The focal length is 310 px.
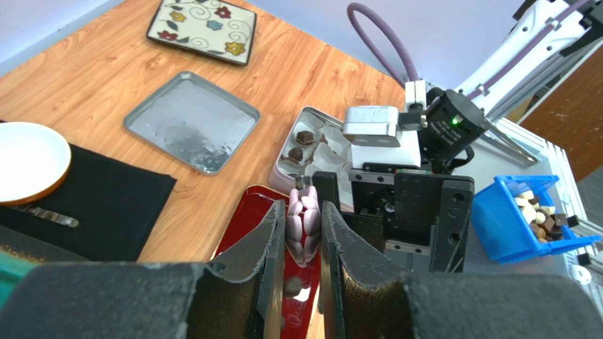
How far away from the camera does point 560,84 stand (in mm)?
1965

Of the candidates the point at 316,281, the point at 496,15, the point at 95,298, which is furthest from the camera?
the point at 496,15

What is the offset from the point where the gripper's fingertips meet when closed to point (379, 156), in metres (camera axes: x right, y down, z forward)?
(0.066, -0.033, 0.120)

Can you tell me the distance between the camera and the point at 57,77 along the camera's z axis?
52.3 centimetres

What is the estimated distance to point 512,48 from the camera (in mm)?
345

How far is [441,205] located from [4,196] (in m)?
0.48

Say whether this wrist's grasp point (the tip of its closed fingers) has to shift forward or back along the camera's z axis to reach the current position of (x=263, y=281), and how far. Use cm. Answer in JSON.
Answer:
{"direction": "back", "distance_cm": 8.2}

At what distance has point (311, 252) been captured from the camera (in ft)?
0.44

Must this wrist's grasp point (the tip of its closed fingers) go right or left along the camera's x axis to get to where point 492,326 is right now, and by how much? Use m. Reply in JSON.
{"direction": "right", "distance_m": 0.019}

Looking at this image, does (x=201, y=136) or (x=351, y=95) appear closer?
(x=201, y=136)

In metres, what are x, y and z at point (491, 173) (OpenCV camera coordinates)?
(0.482, 0.004, 0.788)

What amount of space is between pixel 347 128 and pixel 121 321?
0.22 metres

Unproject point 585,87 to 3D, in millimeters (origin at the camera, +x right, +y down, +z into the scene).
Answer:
(1785, -543, 1931)

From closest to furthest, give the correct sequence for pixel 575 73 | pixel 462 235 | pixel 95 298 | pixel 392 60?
1. pixel 95 298
2. pixel 462 235
3. pixel 392 60
4. pixel 575 73

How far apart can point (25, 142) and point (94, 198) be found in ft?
0.36

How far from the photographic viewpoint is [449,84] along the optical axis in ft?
3.02

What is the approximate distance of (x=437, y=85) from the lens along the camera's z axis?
3.071 feet

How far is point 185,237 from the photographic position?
0.46 metres

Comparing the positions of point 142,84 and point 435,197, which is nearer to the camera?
point 435,197

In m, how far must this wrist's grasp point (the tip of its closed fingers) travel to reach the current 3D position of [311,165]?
0.42

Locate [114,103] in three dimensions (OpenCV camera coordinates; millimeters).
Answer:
(-336, -121, 533)

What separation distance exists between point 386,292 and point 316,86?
736 mm

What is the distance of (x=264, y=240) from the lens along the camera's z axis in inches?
3.70

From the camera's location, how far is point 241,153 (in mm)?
570

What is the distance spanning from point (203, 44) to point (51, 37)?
0.27m

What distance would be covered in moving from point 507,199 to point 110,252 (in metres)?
0.68
